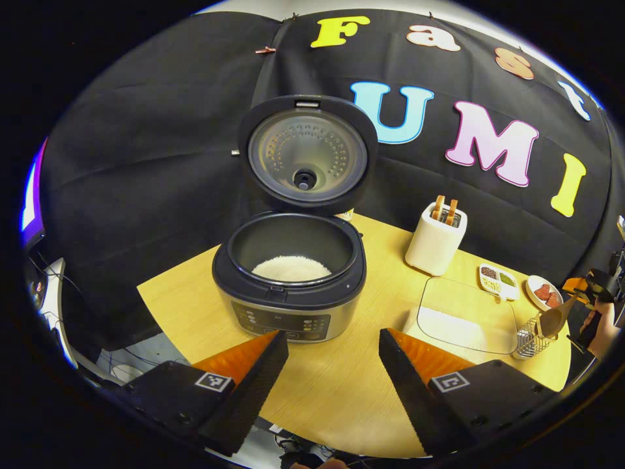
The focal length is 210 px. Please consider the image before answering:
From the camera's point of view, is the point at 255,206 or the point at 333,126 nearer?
the point at 333,126

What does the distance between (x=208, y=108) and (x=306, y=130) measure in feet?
2.505

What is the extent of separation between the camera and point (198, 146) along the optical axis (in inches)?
29.35

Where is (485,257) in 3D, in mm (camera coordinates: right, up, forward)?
(678, -101, 609)

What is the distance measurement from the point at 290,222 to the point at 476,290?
1.691ft

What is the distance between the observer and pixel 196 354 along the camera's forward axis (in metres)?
0.256

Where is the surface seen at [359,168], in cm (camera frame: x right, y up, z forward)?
(7.6, 12.5, 32.3)

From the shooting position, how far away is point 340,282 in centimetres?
25.2

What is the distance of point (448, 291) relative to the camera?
0.421 metres

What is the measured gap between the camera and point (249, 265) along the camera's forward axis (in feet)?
1.201

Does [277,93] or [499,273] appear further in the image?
[277,93]

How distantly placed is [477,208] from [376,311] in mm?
587

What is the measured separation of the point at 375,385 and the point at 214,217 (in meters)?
1.014

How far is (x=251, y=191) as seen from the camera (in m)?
0.390

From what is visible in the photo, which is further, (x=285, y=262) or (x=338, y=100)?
(x=285, y=262)

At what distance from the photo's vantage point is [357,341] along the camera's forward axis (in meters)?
0.315

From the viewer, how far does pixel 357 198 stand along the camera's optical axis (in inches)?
14.32

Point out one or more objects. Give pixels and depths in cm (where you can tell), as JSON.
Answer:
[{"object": "wire chopstick holder", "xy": [526, 339]}, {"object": "spoon", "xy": [549, 320]}, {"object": "rice cooker", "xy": [288, 297], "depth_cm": 22.7}]
